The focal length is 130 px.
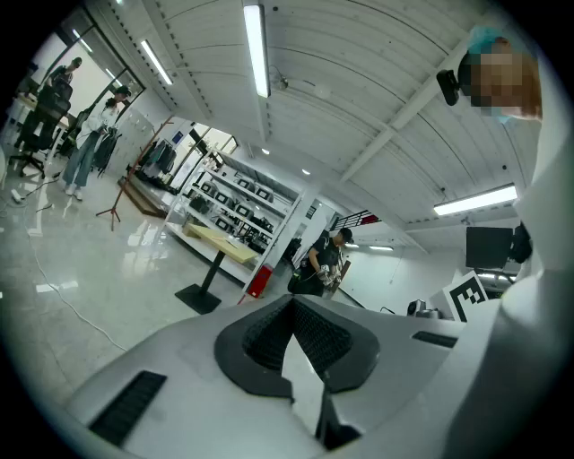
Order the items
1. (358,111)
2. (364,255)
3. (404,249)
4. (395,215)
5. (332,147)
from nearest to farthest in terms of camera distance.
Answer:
(358,111), (332,147), (395,215), (404,249), (364,255)

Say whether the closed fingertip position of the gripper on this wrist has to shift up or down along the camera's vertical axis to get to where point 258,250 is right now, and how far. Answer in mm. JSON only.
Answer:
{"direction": "down", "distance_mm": 346}

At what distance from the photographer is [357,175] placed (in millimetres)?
2469

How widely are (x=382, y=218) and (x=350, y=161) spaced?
1.55m

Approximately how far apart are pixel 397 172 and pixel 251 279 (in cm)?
290.0

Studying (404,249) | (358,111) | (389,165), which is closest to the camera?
(358,111)

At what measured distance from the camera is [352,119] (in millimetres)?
1471

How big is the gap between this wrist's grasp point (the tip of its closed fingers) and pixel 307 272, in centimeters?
174.0

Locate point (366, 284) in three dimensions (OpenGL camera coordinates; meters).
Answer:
(2.838, -2.148, -4.584)

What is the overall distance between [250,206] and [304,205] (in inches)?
39.97

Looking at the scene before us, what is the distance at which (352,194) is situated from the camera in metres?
2.75

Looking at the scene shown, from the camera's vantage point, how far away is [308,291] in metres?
1.74

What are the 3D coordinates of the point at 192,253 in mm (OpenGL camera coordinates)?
(-1775, -444, -2088)

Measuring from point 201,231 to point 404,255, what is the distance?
522.0 centimetres

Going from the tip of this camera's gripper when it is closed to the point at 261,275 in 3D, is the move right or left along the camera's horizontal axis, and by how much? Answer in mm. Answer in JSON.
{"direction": "left", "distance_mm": 488}

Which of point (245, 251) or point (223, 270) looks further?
point (223, 270)

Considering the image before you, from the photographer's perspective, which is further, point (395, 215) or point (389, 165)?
point (395, 215)

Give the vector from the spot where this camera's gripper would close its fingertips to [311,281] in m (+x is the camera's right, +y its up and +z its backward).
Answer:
(0.258, -0.654, -1.632)

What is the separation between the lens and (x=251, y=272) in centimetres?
241.9

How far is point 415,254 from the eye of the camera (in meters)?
3.23

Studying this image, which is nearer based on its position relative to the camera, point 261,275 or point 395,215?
point 261,275

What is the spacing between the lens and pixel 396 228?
281.1cm

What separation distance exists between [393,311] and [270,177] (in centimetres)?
462.5

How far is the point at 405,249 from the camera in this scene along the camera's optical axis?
145.20 inches

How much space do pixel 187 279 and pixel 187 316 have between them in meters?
0.61

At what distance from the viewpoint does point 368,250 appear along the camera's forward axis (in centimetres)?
557.0

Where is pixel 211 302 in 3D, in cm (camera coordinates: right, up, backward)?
(-89.8, -82.8, -127.2)
